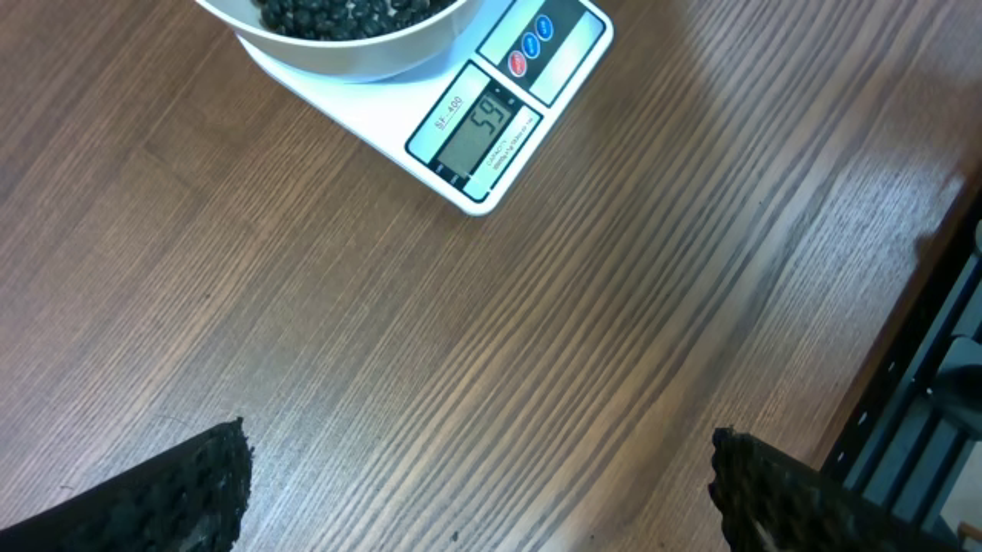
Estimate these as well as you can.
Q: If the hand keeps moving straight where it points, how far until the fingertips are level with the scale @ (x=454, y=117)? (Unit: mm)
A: approximately 226 mm
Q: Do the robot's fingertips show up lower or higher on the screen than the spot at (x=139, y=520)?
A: higher
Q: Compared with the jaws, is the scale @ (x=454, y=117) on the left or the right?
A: left
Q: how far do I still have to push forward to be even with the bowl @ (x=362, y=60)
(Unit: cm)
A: approximately 16.7 cm
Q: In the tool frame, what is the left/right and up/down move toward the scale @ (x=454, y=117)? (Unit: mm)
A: 22 mm left, 29 mm up
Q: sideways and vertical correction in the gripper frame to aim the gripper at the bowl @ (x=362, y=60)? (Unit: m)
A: 0.057 m left, 0.062 m up
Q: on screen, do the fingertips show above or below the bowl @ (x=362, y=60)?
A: below
